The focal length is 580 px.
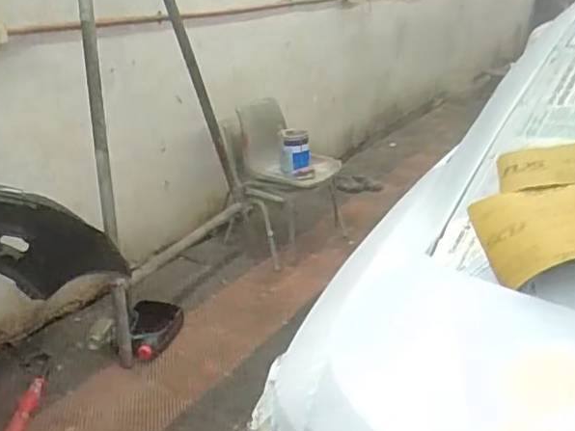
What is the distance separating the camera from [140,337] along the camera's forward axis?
2.281m

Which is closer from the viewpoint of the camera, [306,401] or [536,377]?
[536,377]

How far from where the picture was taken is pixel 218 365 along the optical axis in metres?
2.305

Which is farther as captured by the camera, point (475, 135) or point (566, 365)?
point (475, 135)

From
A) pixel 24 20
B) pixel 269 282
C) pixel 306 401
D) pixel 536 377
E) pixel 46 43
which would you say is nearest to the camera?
pixel 536 377

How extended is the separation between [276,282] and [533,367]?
7.251 ft

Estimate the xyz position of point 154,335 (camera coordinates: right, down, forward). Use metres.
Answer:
(-0.522, 0.472, 2.304)

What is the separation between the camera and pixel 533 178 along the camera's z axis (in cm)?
83.3

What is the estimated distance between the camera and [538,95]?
1.017m

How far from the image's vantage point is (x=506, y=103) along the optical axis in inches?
41.81

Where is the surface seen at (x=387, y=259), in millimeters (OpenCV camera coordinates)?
(146, 65, 842)

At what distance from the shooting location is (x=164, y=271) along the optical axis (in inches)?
112.79

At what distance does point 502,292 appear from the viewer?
2.343 feet

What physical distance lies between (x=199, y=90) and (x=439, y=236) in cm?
209.8

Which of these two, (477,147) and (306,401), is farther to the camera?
(477,147)

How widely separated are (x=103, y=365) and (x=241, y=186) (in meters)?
1.107

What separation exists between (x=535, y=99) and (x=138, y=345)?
1.786 m

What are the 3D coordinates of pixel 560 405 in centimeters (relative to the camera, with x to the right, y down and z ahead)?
(25.3, 17.6, 53.4)

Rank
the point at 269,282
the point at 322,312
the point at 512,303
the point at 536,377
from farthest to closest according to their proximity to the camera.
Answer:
1. the point at 269,282
2. the point at 322,312
3. the point at 512,303
4. the point at 536,377

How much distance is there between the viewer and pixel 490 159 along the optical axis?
3.043ft

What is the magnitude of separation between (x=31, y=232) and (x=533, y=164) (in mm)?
1646

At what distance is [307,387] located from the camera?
65.1 centimetres

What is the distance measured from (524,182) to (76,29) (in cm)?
175.3
